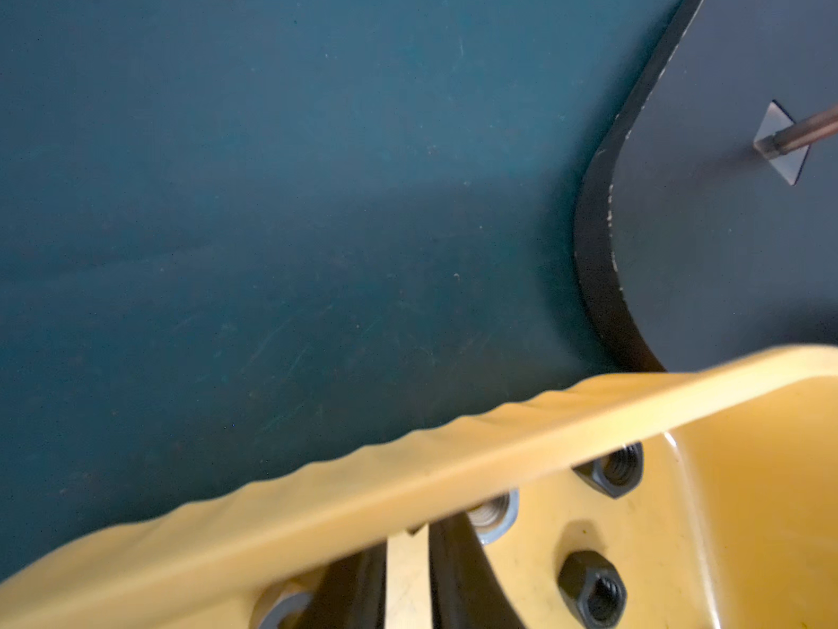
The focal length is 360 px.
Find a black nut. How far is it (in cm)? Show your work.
Location: (591, 585)
Endpoints: (567, 604), (619, 575)
Apparent size = √((619 - 567)² + (604 - 575)²) = 60 px
Physical size ≈ 1.8 cm
Distance from the camera = focal length × physical size / apparent size = 360 × 1.8 / 60 = 10.8 cm
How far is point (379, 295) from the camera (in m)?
0.11
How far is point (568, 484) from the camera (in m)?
0.12
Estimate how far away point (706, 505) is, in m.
0.13
